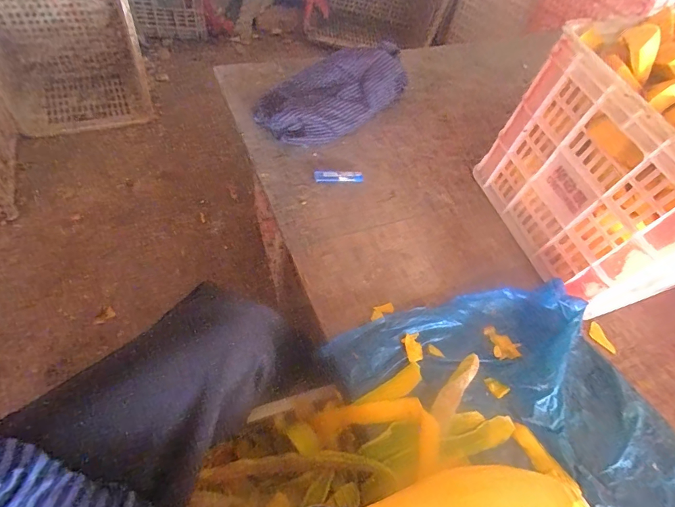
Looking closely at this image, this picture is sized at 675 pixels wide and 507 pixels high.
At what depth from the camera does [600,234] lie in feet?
1.842

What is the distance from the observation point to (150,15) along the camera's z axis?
1.383m

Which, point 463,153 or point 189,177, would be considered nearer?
point 463,153

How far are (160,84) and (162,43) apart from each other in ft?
0.857

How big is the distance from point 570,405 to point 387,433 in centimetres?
26.4

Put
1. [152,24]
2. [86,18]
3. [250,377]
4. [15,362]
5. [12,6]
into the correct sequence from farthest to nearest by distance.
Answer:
[152,24]
[86,18]
[12,6]
[15,362]
[250,377]

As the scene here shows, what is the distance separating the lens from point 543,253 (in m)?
0.661

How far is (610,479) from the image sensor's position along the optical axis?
1.612ft

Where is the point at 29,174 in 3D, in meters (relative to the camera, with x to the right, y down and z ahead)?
(-0.827, -0.211, 1.041)

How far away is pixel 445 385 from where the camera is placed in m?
0.534

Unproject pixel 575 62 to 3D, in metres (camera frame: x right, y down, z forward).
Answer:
(0.330, -0.265, 0.537)

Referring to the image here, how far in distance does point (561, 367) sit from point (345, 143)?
1.696 feet

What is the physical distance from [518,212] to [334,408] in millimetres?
477

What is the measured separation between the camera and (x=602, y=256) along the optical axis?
0.564 metres

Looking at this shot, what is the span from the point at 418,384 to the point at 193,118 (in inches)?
44.88

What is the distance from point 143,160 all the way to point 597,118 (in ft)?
3.668

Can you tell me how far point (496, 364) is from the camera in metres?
0.564

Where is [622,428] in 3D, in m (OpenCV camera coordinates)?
(0.389, 0.239, 0.529)

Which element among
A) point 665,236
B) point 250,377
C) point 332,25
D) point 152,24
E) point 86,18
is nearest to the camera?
point 250,377

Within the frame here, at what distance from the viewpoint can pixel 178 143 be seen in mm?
1194

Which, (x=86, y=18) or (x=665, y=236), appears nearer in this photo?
(x=665, y=236)

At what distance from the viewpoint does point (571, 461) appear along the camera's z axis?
0.496 m

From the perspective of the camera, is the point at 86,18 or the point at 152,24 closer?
the point at 86,18
